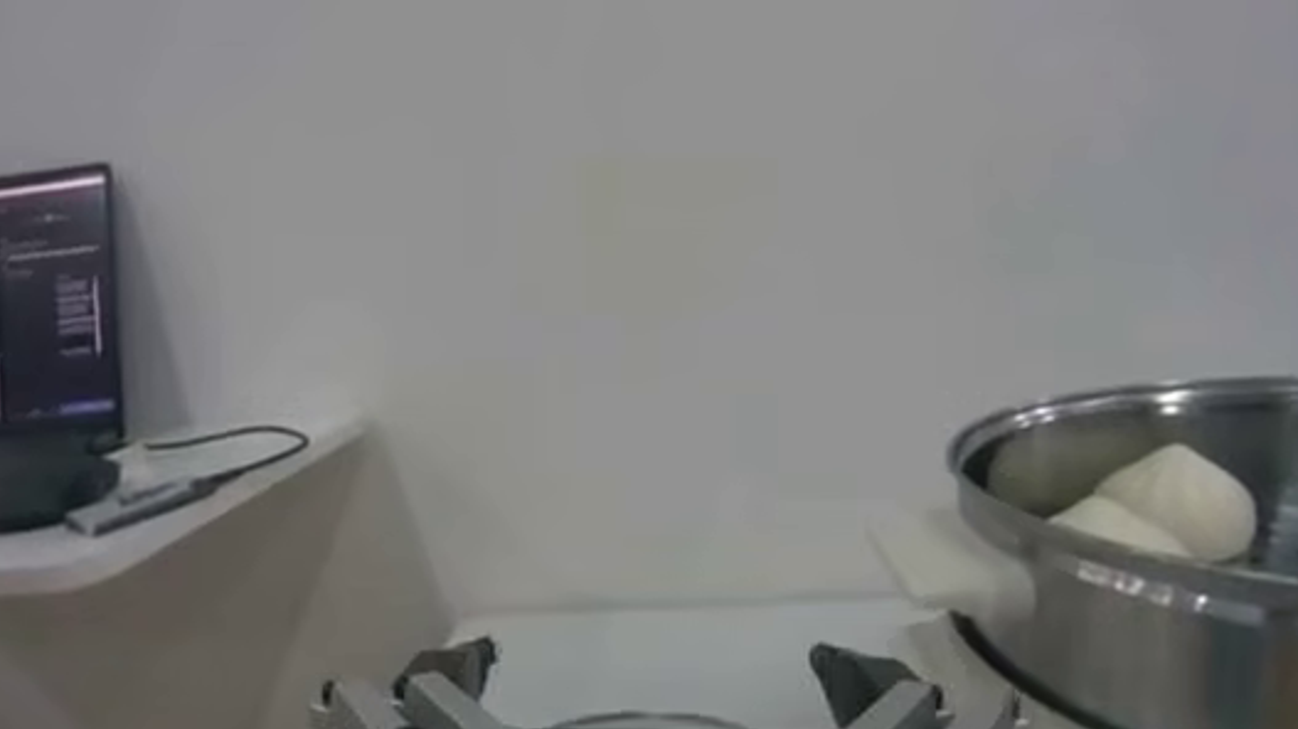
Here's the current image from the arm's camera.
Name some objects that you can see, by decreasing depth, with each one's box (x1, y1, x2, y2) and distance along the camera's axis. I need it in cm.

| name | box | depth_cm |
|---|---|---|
| white steamed bun | [1096, 443, 1256, 562] | 40.6 |
| white steamed bun | [1049, 495, 1190, 557] | 35.4 |

